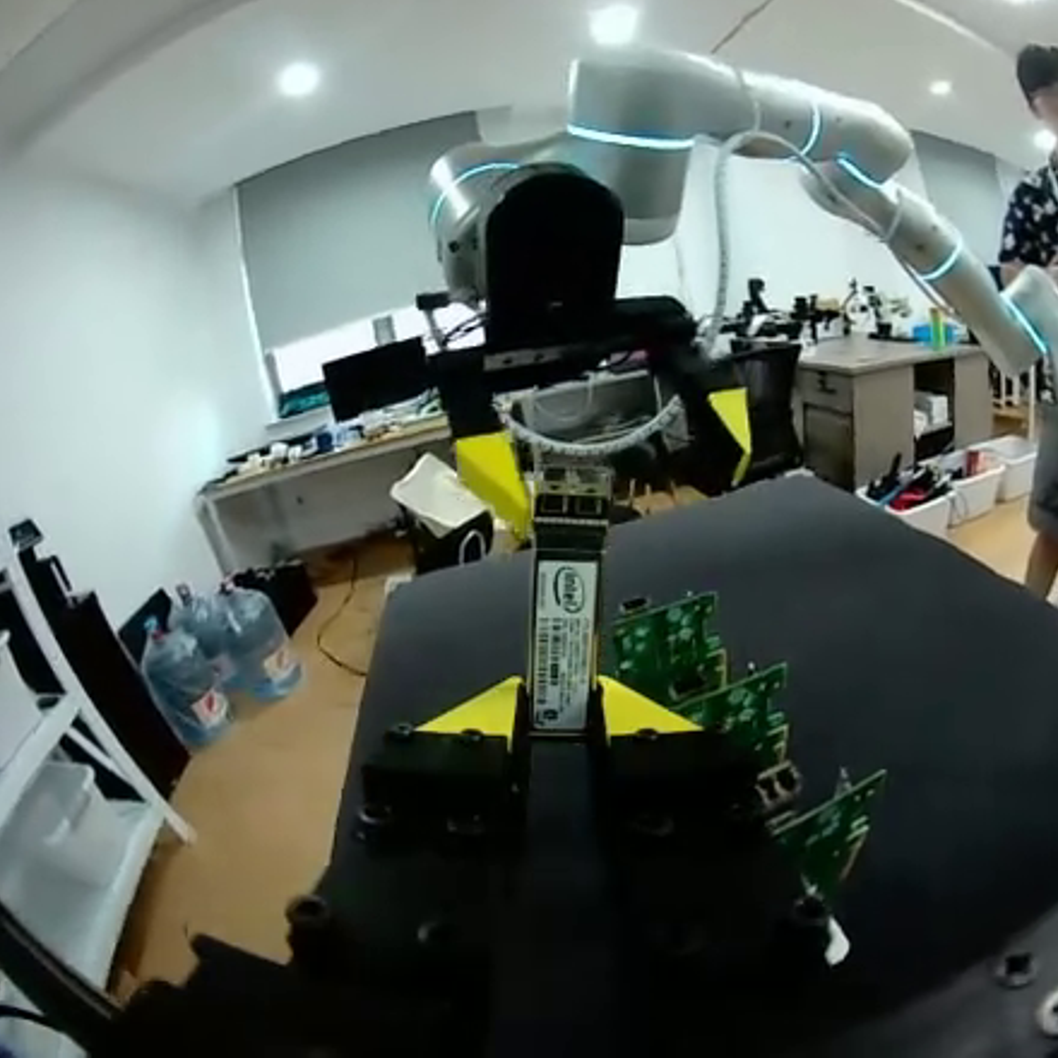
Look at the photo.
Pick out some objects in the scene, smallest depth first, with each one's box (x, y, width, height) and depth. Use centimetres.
green circuit board: [769, 769, 118, 128], 13.9 cm
green circuit board: [673, 664, 116, 103], 20.7 cm
green circuit board: [613, 594, 116, 113], 28.1 cm
clear plastic water bottle: [142, 618, 89, 127], 136.4 cm
clear plastic water bottle: [168, 584, 65, 101], 159.3 cm
white plastic bin: [858, 493, 94, 46], 163.2 cm
clear plastic water bottle: [219, 584, 84, 118], 164.0 cm
white plastic bin: [933, 447, 75, 77], 167.3 cm
gray cabinet: [796, 337, 197, 151], 174.0 cm
black office chair: [731, 344, 75, 142], 194.2 cm
black computer monitor: [322, 337, 106, 84], 273.2 cm

